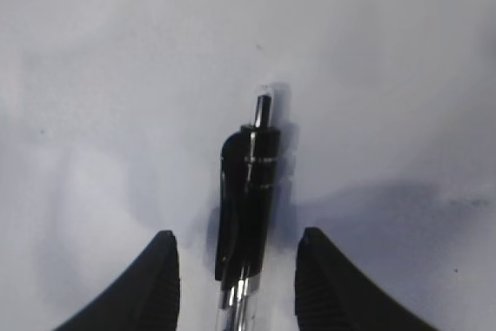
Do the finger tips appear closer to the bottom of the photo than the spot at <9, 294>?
No.
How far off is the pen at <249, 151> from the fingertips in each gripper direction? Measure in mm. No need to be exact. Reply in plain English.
Getting the fingertips onto the pen at <249, 151> requires moving 4 millimetres to the right, 25 millimetres up and 7 millimetres forward.
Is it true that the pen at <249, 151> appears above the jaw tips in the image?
Yes.
